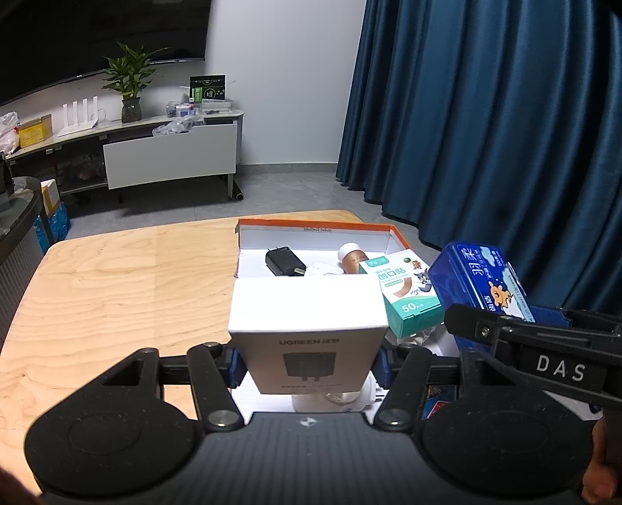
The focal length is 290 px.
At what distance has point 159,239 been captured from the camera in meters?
0.406

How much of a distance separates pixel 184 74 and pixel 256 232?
55.94 inches

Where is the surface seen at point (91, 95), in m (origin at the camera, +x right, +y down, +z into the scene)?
(-1.162, -0.907, 1.005)

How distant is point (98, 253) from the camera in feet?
1.174

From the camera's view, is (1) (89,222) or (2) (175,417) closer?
(2) (175,417)

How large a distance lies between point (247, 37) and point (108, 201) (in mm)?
1176

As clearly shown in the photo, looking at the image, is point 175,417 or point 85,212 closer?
point 175,417

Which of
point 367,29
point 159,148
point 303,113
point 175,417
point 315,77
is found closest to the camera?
point 175,417

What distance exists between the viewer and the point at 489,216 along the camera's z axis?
964 mm

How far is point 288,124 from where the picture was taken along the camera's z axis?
1.634m

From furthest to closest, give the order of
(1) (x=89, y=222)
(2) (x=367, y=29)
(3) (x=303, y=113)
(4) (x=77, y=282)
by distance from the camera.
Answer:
(3) (x=303, y=113), (2) (x=367, y=29), (1) (x=89, y=222), (4) (x=77, y=282)

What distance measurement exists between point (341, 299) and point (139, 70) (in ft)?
4.818

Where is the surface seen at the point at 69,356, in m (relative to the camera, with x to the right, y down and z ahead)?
(-0.254, 0.095, 0.215)

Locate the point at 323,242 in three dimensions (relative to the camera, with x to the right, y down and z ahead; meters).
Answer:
(0.018, -0.035, 0.417)

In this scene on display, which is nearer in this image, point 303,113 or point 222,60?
point 222,60

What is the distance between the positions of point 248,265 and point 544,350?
346mm

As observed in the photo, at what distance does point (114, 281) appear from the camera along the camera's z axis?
31.7 cm

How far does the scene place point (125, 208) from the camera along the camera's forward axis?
1239 millimetres

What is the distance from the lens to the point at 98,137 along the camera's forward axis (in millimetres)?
964

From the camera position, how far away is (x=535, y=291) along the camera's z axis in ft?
2.556

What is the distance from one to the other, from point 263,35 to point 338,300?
1.721m

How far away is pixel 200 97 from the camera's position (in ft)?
4.136

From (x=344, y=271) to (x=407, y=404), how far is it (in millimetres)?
323
